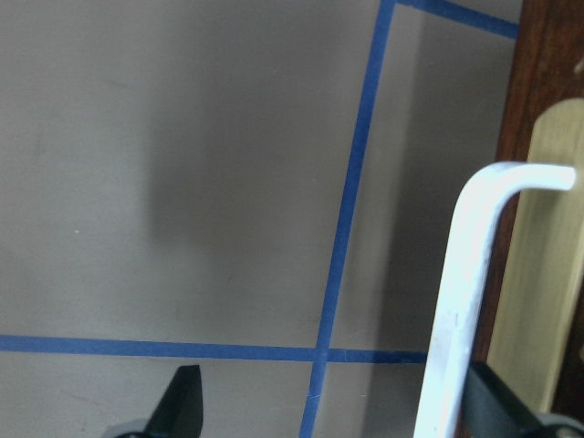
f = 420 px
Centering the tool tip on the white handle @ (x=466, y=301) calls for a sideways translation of 1.6 in right.
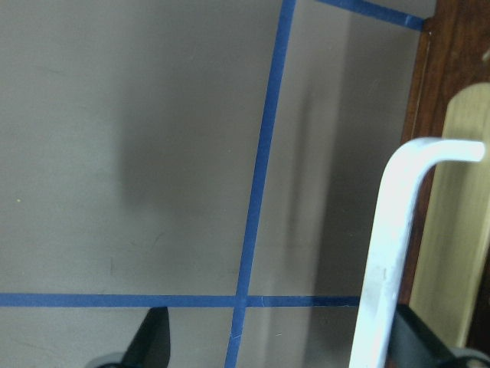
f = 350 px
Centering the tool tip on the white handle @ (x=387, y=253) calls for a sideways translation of 1.6 in right.
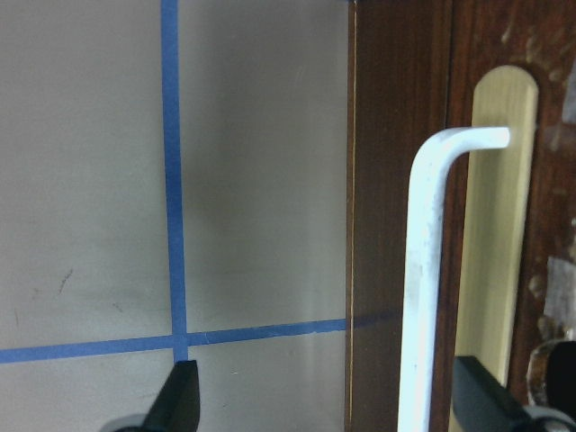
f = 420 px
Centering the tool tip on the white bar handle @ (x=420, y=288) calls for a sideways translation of 1.4 in right.
